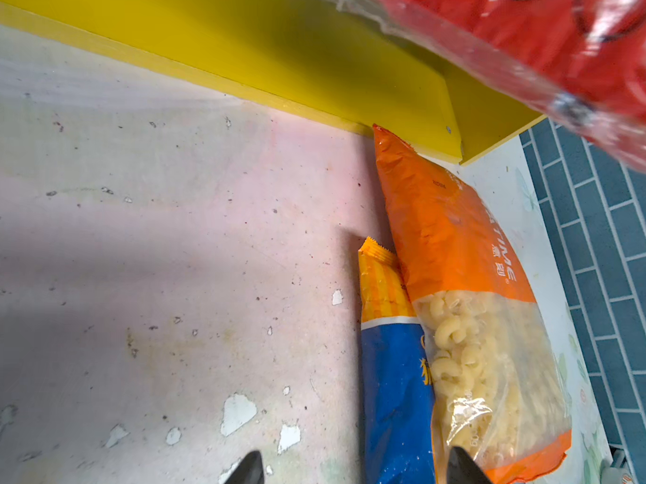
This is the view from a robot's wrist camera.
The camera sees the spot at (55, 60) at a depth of 7.3in.
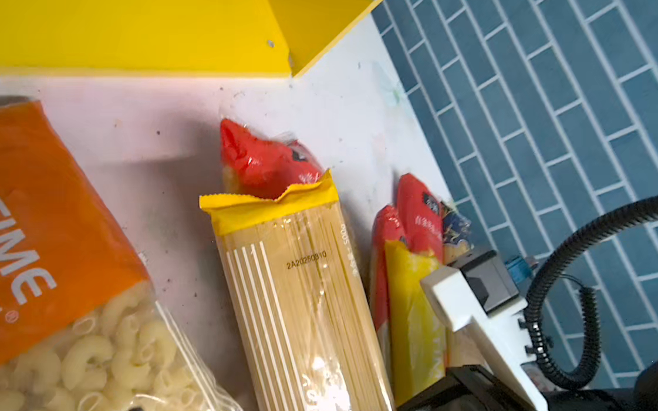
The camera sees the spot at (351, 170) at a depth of 19.9in.
